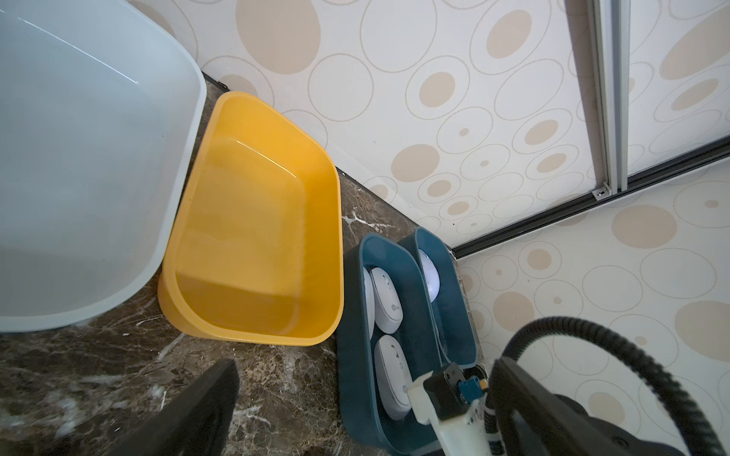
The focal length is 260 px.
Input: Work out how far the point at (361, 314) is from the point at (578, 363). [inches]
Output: 25.2 inches
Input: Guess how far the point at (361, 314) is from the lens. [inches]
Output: 11.3 inches
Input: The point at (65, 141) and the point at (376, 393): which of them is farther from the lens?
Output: The point at (376, 393)
